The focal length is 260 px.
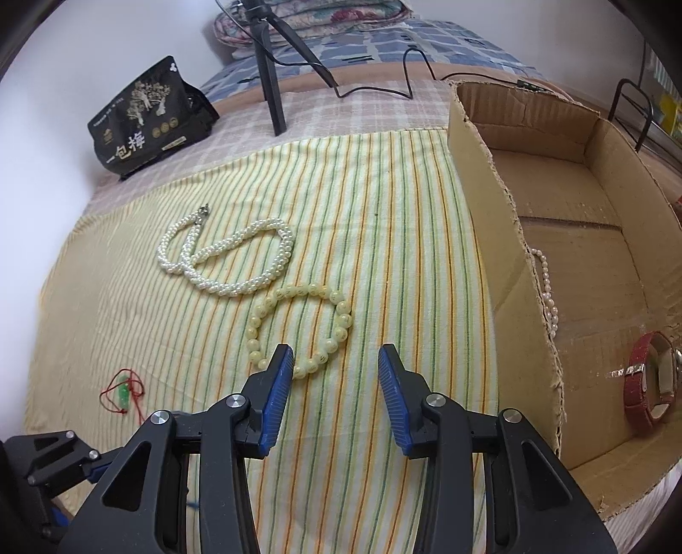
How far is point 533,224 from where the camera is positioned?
0.136 meters

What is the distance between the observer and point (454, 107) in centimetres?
12.4

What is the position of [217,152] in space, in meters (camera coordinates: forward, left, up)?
(0.269, 0.145, 0.160)

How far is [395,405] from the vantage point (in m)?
0.084

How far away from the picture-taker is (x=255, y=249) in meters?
0.181

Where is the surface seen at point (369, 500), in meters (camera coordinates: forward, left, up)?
(0.097, -0.017, -0.108)

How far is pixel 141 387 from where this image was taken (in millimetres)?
149

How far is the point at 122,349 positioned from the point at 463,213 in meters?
0.293

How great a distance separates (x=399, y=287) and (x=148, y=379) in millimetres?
190

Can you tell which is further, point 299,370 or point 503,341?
point 299,370

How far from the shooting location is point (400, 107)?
0.238 m

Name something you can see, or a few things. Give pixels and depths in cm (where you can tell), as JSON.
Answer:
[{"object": "red-strap watch", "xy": [648, 383]}, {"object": "black snack bag", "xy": [144, 114], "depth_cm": 25.8}, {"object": "tripod", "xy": [268, 72], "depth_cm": 22.0}, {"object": "open cardboard box", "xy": [481, 238], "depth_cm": 13.2}, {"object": "pale yellow bead bracelet", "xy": [298, 328]}, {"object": "pearl strand", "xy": [547, 293]}]

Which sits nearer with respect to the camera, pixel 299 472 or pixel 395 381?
pixel 395 381

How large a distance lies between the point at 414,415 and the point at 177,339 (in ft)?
0.536

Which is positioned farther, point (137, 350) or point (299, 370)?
point (137, 350)

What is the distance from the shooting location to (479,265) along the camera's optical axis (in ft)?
0.454

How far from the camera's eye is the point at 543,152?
15.6 centimetres

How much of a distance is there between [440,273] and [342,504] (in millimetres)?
138
